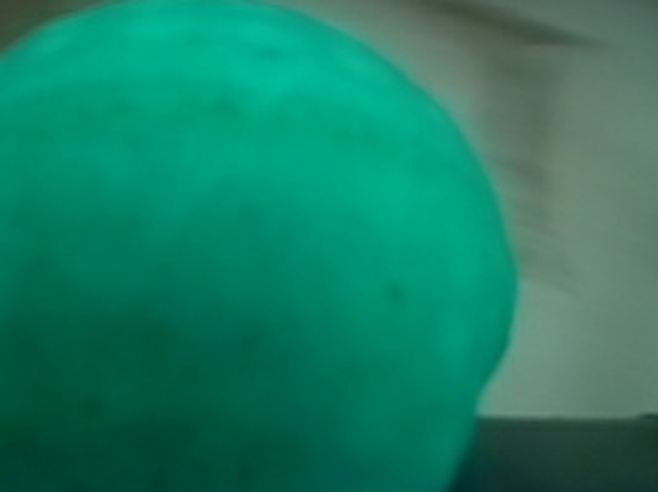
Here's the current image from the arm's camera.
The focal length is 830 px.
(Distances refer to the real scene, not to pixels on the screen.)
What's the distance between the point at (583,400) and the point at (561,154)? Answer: 3.1 cm
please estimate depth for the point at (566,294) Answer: 11.0 cm
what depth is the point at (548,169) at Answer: 11.1 cm
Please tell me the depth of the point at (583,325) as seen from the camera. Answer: 11.0 cm
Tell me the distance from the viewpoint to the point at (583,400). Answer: 10.9 cm
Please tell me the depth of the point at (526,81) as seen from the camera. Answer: 11.1 cm
